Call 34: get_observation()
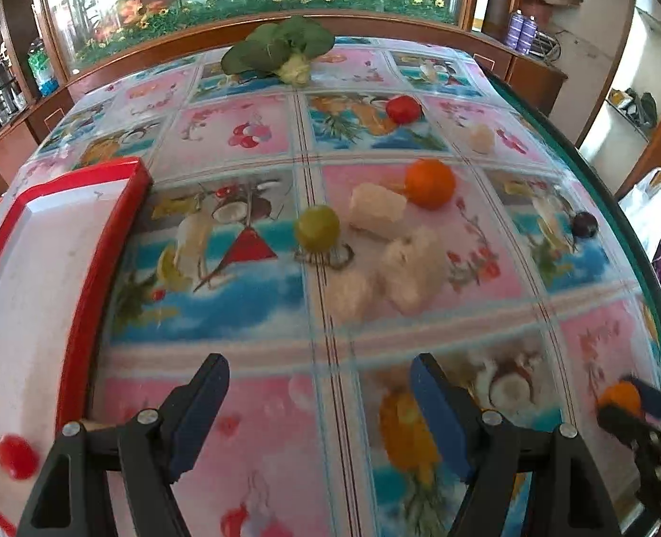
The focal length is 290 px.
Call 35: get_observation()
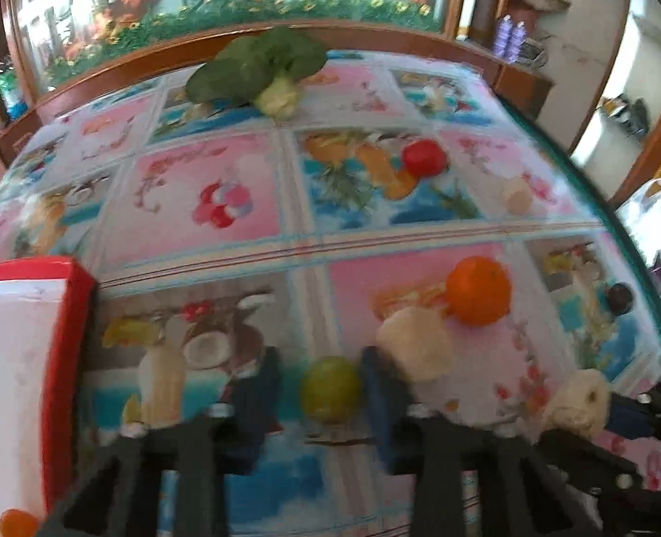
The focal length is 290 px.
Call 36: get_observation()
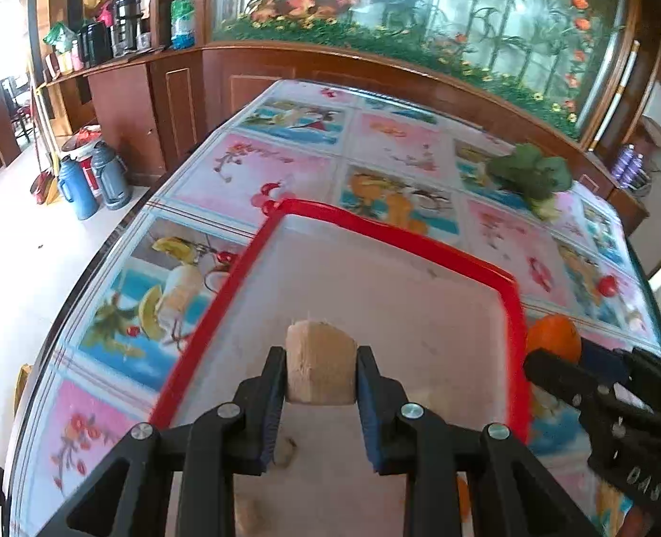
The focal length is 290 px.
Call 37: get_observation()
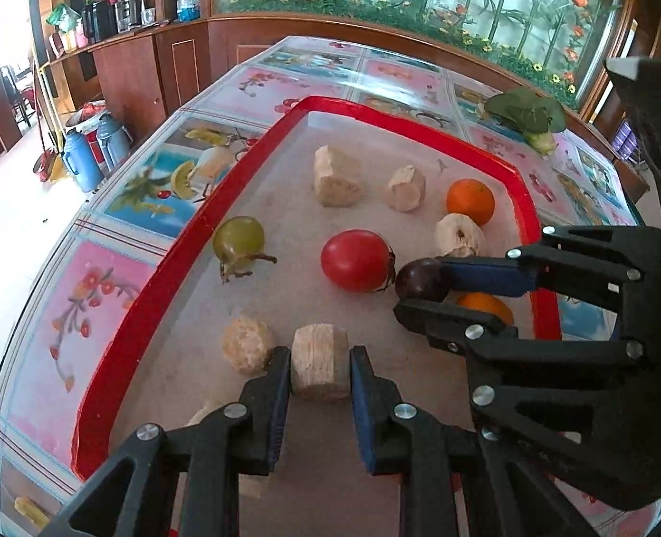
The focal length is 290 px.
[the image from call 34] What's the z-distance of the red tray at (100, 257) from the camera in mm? ~129 mm
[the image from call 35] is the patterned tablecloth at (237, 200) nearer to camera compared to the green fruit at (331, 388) No
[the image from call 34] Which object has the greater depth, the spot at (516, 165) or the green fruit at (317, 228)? The spot at (516, 165)
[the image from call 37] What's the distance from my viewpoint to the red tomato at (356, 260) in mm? ~132 mm
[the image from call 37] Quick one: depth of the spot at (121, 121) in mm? ~1094 mm
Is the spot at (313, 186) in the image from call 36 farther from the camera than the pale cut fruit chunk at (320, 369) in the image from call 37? Yes
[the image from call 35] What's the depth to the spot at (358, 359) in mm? ~127 mm
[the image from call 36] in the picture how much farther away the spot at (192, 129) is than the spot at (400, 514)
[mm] ~1035 mm
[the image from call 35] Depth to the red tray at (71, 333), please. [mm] ~97 mm
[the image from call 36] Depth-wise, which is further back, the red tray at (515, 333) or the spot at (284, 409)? The red tray at (515, 333)
